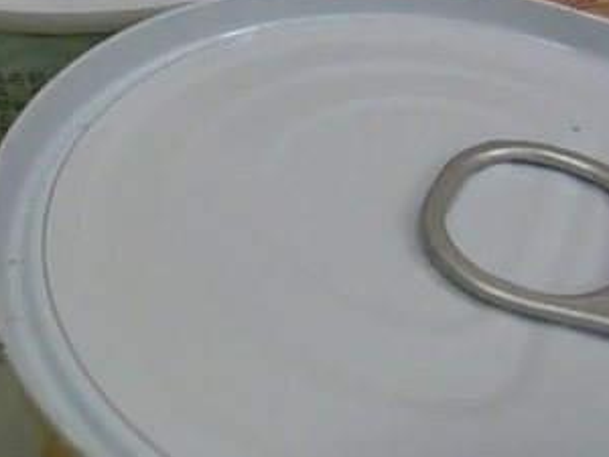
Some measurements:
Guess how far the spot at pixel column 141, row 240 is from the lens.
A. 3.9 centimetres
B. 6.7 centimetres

B.

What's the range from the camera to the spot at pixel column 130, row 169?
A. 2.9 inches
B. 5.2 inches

A.

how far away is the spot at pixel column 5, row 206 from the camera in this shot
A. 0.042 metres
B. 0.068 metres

B.

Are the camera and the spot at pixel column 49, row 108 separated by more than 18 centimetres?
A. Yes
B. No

B.

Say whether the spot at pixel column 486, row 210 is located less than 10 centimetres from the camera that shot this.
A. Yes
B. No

A.

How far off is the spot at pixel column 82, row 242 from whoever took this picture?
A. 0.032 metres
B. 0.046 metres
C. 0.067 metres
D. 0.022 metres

C.

